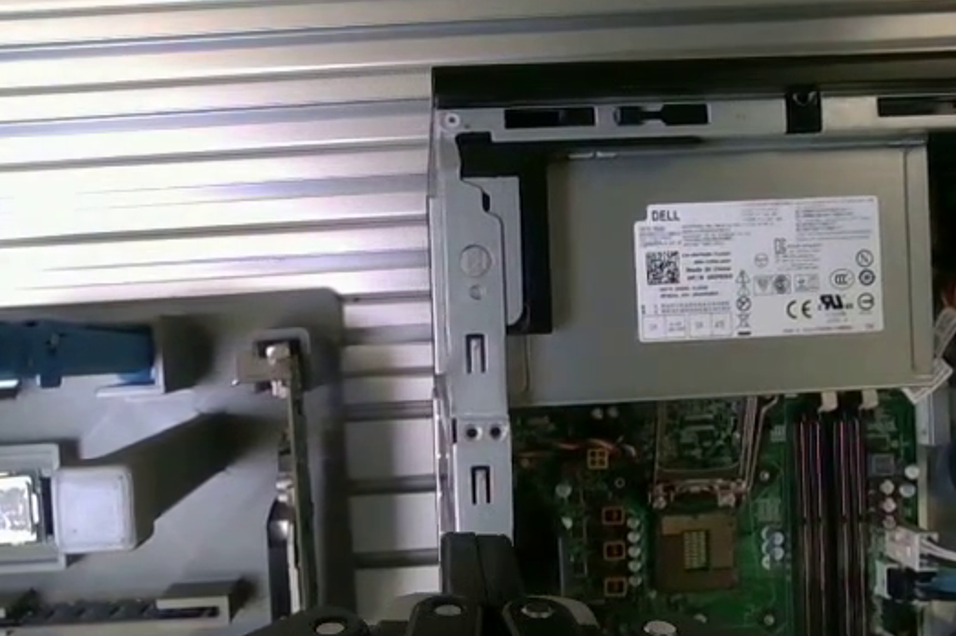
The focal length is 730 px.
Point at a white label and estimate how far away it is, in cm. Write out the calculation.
Position in the image: (766, 267)
Opposite edges: (636, 274), (879, 264)
Size in pixels = √((879 − 636)² + (274 − 264)²) = 243 px
Physical size ≈ 7.7 cm
Depth = focal length × physical size ÷ size in pixels = 730 × 7.7 ÷ 243 = 23.1 cm
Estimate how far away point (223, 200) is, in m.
0.376
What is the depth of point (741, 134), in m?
0.213
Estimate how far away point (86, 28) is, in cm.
37.4
